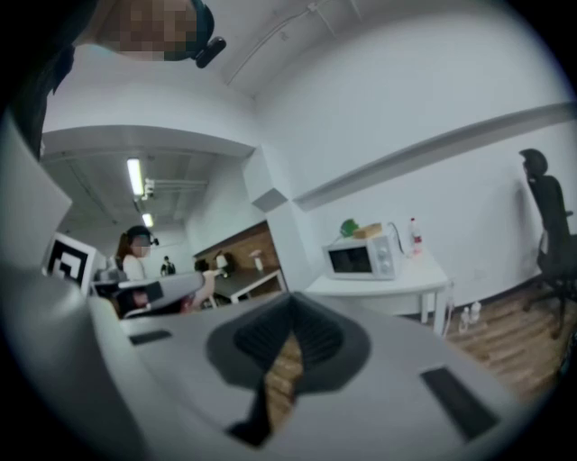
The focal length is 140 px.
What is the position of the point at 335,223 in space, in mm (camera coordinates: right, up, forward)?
(437, 30, 1274)

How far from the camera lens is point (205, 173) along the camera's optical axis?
290.1 cm

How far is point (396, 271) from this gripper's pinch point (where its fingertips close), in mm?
741

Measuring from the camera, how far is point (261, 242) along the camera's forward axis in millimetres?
2063

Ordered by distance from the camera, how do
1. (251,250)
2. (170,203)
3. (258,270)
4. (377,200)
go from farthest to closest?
(170,203) → (251,250) → (258,270) → (377,200)

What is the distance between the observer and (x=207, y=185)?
2842mm

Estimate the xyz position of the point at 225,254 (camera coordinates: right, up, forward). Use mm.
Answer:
(-1498, -637, 2922)

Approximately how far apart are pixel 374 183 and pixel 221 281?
246.4cm

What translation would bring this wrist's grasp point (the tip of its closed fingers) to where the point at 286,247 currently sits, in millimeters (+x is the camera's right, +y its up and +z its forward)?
(-42, -171, 1371)

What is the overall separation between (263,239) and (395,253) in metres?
1.72

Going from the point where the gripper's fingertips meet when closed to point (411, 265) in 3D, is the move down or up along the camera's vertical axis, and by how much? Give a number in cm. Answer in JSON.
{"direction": "down", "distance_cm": 17.4}

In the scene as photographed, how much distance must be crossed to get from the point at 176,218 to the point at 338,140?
22.832ft

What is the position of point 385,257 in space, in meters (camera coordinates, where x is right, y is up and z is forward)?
(0.472, -0.156, 0.587)

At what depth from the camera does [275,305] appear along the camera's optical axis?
0.09 metres

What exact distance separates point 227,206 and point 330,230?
1888mm

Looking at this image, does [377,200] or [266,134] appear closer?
[377,200]

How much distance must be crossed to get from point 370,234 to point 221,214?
2627mm

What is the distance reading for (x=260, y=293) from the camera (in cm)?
241.9

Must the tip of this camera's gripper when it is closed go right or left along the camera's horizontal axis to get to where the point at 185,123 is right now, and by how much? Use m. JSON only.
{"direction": "left", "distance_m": 0.867}

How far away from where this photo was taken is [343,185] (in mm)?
1161

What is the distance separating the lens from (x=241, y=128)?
1.24 meters

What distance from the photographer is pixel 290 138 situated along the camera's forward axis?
1.23 m

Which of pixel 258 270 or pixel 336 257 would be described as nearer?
pixel 336 257

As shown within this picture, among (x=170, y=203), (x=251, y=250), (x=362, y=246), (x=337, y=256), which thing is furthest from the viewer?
(x=170, y=203)

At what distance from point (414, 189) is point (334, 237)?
81.9 cm

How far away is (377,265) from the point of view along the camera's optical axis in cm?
62.1

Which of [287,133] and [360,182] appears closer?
[360,182]
